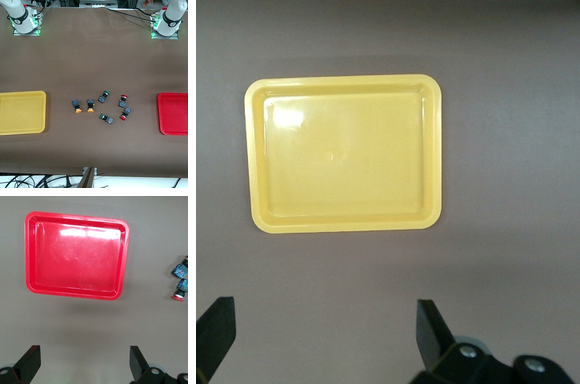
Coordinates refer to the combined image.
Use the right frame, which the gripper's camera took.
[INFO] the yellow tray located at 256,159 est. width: 33.4 centimeters.
